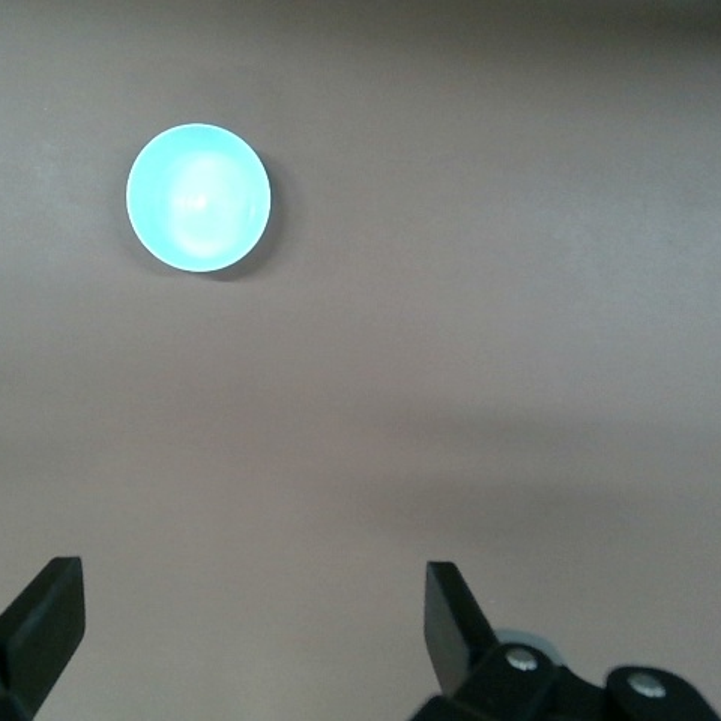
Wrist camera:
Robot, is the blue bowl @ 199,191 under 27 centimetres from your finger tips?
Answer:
No
